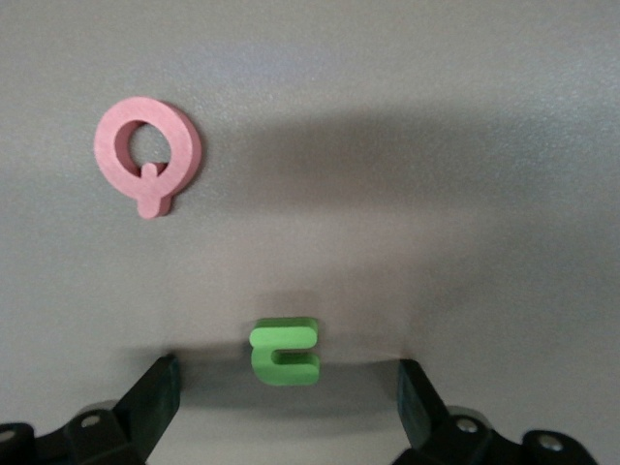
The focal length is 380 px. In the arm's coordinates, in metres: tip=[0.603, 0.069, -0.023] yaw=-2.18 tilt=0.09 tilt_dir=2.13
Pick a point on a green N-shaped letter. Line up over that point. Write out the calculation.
Green N-shaped letter: at (276, 368)
Where the gripper would land: (289, 378)
Gap right in the picture: about -0.002 m
Gap up in the picture: about 0.020 m
Picture right, in the arm's axes = (cos(yaw), sin(yaw)) = (cos(-2.18), sin(-2.18)) = (-0.572, -0.820)
Picture up, in the arm's axes = (-sin(yaw), cos(yaw)) = (0.820, -0.572)
Move = gap right * picture right + gap up * picture up = -0.002 * (-0.572, -0.820) + 0.020 * (0.820, -0.572) = (0.018, -0.010) m
Target = tip + move = (0.603, 0.069) + (0.018, -0.010) = (0.621, 0.059) m
Length of the move = sqrt(0.018^2 + (-0.010)^2) = 0.021 m
Lined up already (within 0.02 m)? 0.021 >= 0.02, so no
